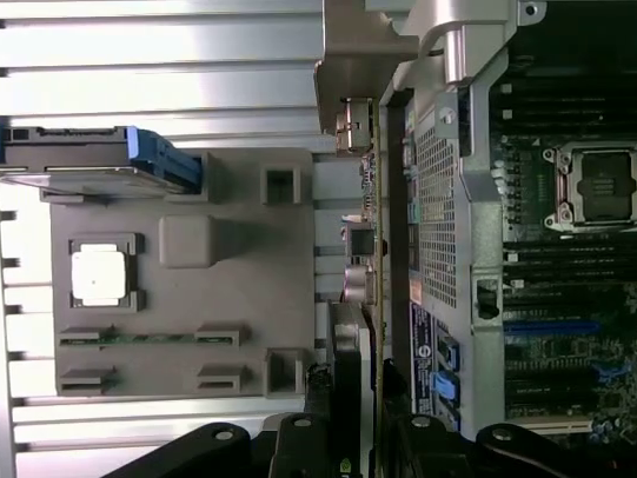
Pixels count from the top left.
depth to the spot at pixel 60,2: 398mm
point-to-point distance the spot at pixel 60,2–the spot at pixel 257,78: 178mm
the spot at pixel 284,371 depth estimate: 378mm
